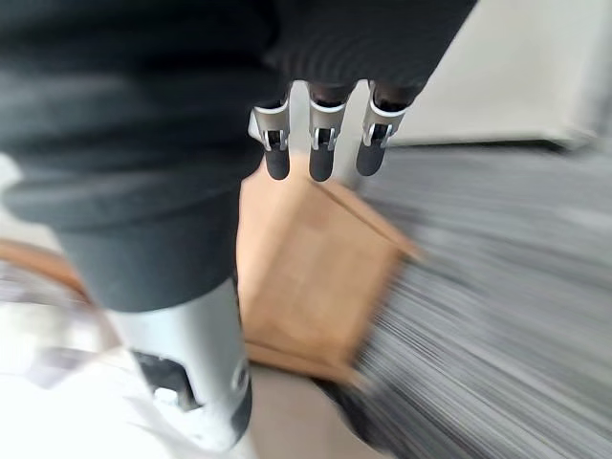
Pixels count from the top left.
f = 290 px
Query: What is the true 3D distance from point <180, 294> to point <468, 329>? Tell me briefly.
Result: In the real scene, point <180, 294> and point <468, 329> are separated by 26.2 inches, point to point.
Query: Is point <480, 269> less than 20 inches from the camera?
Result: no
Query: Could you estimate how far point <525, 264> is from the camera? Tell me briefly.
Result: The range from the camera to point <525, 264> is 22.0 inches.
Query: Which sits in front relative to the camera, point <227, 264> or point <404, 197>? Tell me briefly.
Result: Comparing point <227, 264> with point <404, 197>, the nearer to the camera is point <227, 264>.
Query: Which one is deeper in the image, point <180, 294> or point <382, 32>? Tell me briefly.
Result: Checking point <382, 32> against point <180, 294>, the farther from the camera turns out to be point <180, 294>.
Query: For this image, determine the depth of point <468, 329>. Tell me briefly.
Result: In this image, the depth of point <468, 329> is roughly 23.5 inches.
